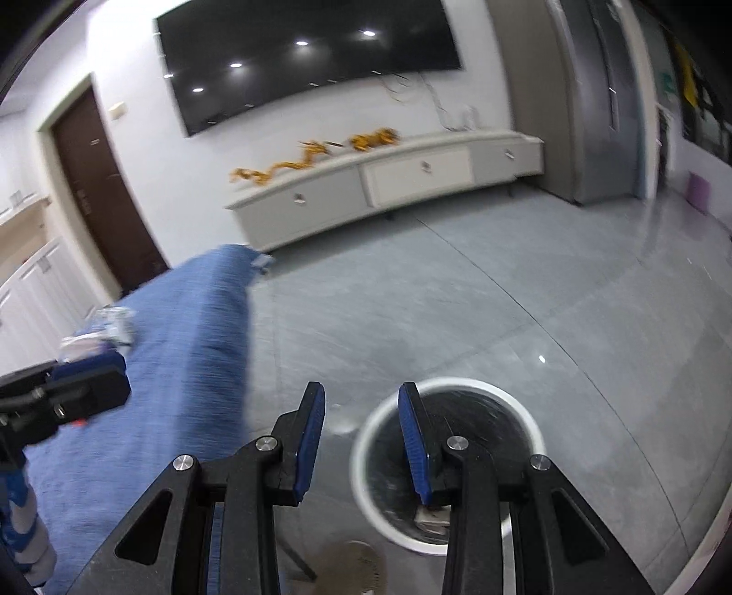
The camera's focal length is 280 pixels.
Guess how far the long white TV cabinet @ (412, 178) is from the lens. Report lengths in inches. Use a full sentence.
The depth of the long white TV cabinet @ (412, 178) is 49.1 in.

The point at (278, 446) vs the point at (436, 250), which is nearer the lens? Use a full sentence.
Depth-wise, of the point at (278, 446) and the point at (436, 250), the nearer is the point at (278, 446).

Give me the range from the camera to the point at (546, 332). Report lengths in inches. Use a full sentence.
From the lens, the point at (546, 332) is about 27.9 in away.

